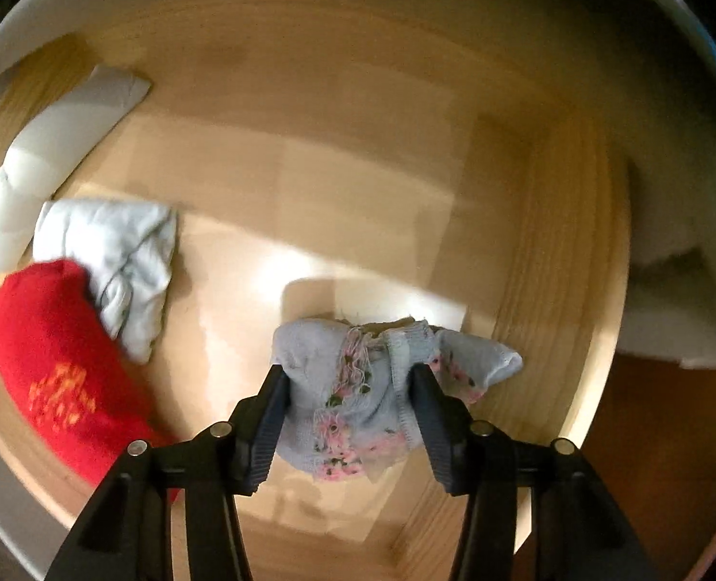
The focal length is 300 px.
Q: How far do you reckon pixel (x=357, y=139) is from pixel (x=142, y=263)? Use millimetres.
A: 130 mm
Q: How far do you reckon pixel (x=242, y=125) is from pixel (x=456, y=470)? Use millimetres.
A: 176 mm
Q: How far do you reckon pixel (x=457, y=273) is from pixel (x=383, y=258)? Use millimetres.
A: 38 mm
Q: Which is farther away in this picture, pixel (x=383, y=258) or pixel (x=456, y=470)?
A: pixel (x=383, y=258)
